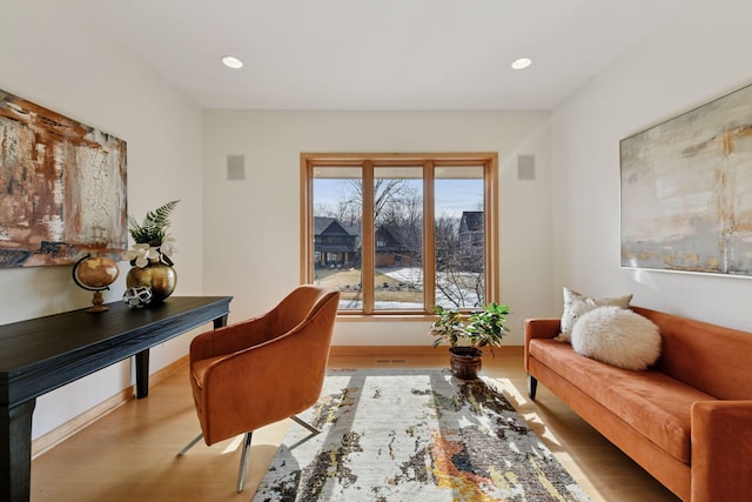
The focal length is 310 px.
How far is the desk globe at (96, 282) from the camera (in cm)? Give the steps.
Edge pixels: (95, 254), (95, 312)
Real size ~ 33.4 cm
Size in the image = 312 - 254 = 58 px
Depth = focal length * real size / size in the image = 310 * 33.4 / 58 = 178.5 cm
